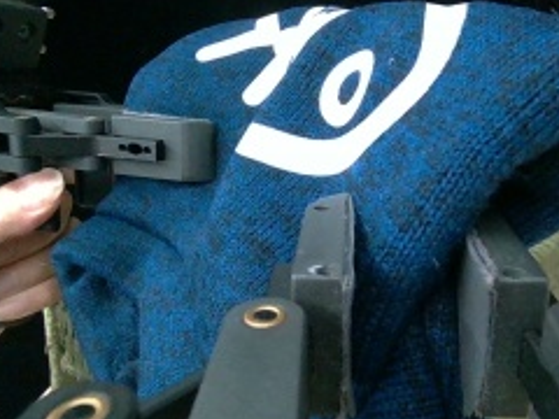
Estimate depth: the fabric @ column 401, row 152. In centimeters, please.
That's 8.9cm.
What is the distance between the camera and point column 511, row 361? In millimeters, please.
Somewhere near 71mm.
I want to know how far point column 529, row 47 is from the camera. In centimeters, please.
It's roughly 7.8cm from the lens.
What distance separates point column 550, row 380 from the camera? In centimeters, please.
About 6.0cm from the camera.
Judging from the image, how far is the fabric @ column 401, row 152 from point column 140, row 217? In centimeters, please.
~14.7cm
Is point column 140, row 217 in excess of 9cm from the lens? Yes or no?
Yes.
